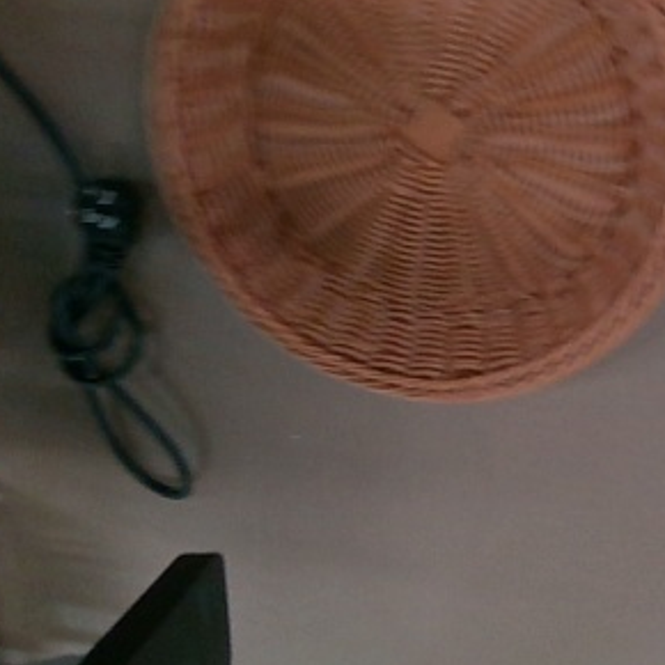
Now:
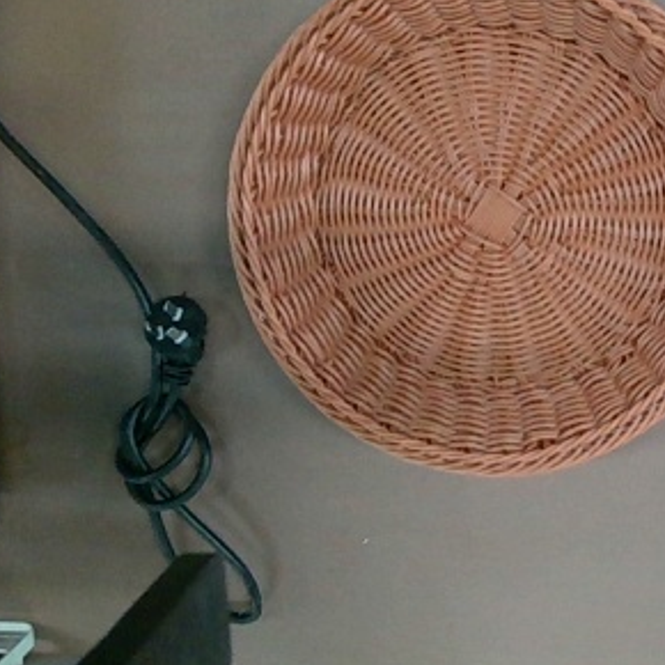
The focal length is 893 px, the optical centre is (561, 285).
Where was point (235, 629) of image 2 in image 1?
[167, 502]
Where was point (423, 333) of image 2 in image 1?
[354, 244]
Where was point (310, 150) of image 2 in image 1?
[241, 40]
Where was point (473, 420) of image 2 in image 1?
[399, 339]
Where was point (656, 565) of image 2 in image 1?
[580, 494]
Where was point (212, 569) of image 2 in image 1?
on the gripper
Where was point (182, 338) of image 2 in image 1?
[111, 224]
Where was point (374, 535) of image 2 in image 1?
[303, 432]
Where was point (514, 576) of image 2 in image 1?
[438, 487]
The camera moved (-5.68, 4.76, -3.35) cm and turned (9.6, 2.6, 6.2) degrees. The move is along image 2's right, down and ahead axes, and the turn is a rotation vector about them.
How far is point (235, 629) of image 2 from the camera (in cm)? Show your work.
Match in image 1: (167, 502)
Lens distortion: small
With the camera's turn undone = (167, 502) rotated by (-9.6, -2.6, -6.2) degrees = (128, 724)
Parallax in x = 128 − 235 = -107 px
Pixels from centre = 128 − 561 = -433 px
Depth = (focal length × move right − pixels from centre × move ahead) ÷ parallax = (893 × (-5.68) − (-433) × (-3.35)) ÷ (-107) = (-5072.24 − 1450.55) ÷ (-107) = -6522.79 ÷ (-107) = 61.0 cm
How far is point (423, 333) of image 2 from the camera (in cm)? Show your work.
Match in image 1: (354, 244)
Lens distortion: small
With the camera's turn undone = (354, 244) rotated by (-9.6, -2.6, -6.2) degrees = (314, 420)
Parallax in x = 314 − 423 = -109 px
Pixels from centre = 314 − 561 = -247 px
Depth = (focal length × move right − pixels from centre × move ahead) ÷ parallax = (893 × (-5.68) − (-247) × (-3.35)) ÷ (-109) = (-5072.24 − 827.45) ÷ (-109) = -5899.69 ÷ (-109) = 54.1 cm
